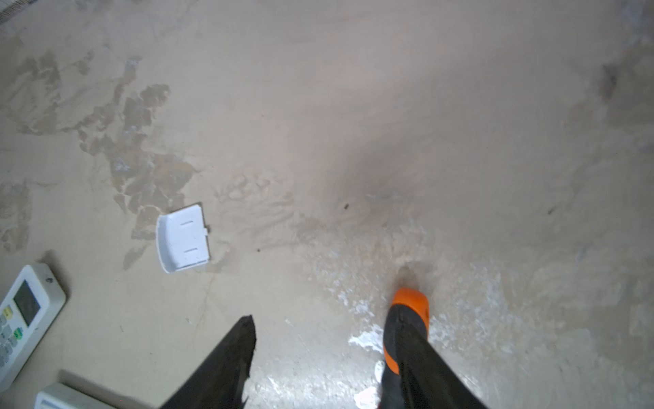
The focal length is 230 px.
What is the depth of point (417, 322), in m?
0.133
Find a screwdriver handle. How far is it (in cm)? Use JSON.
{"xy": [410, 301], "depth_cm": 14.0}
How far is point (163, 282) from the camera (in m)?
0.210
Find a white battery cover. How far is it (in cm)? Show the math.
Location: (184, 239)
Edge pixels: (175, 211), (189, 267)
Size in pixels = sqrt((189 - 175)^2 + (267 - 211)^2) = 58 px
Real size ≈ 4.9 cm
Depth = focal length * real size / size in pixels = 230 * 4.9 / 58 = 19.4 cm
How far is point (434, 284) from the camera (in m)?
0.155
